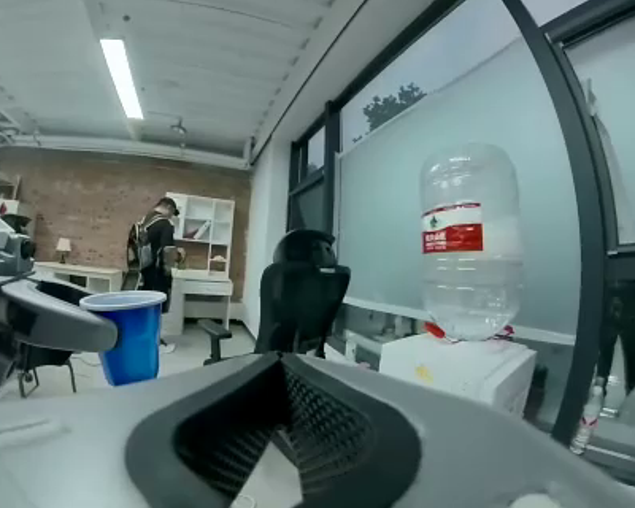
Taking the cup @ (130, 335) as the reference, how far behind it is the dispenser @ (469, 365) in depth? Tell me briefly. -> by 27cm
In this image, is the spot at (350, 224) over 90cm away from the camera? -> yes
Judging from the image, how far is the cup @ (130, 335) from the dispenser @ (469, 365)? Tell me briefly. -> It comes to 54cm.
